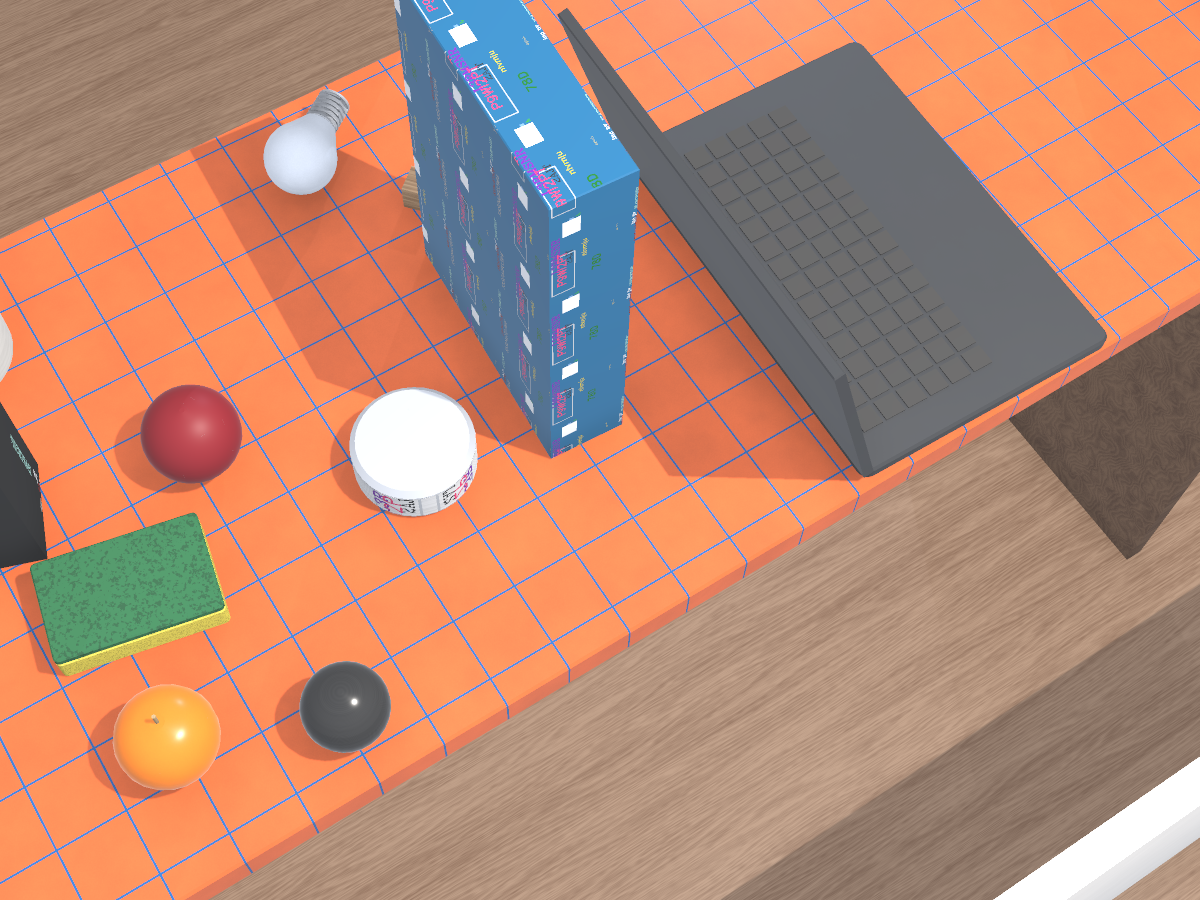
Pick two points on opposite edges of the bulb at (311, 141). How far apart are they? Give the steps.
Real size ≈ 4.6 cm
Edge pixels: (273, 133), (335, 147)
Apparent size = √((335 - 273)² + (147 - 133)²) = 64 px
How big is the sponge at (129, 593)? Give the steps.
Real size ≈ 11.2 cm
Edge pixels: (43, 622), (214, 566)
Apparent size = √((214 - 43)² + (622 - 566)²) = 180 px
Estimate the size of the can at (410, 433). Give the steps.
Real size ≈ 8.8 cm
Edge pixels: (406, 388), (420, 515)
Apparent size = √((420 - 406)² + (515 - 388)²) = 128 px
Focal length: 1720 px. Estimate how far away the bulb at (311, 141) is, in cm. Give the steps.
Distance from the camera = focal length × real size / apparent size = 1720 × 4.6 / 64 = 123.6 cm
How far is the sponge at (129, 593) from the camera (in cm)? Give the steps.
Distance from the camera = focal length × real size / apparent size = 1720 × 11.2 / 180 = 107.0 cm
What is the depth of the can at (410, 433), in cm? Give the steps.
Distance from the camera = focal length × real size / apparent size = 1720 × 8.8 / 128 = 118.3 cm
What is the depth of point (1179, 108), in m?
1.337
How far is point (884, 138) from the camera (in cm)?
130.3
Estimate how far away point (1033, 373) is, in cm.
121.2
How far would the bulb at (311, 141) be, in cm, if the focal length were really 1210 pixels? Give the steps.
Distance from the camera = focal length × real size / apparent size = 1210 × 4.6 / 64 = 87.0 cm
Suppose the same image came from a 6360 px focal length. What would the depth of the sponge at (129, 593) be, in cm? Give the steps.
Distance from the camera = focal length × real size / apparent size = 6360 × 11.2 / 180 = 395.7 cm
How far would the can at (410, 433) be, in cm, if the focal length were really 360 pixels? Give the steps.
Distance from the camera = focal length × real size / apparent size = 360 × 8.8 / 128 = 24.8 cm
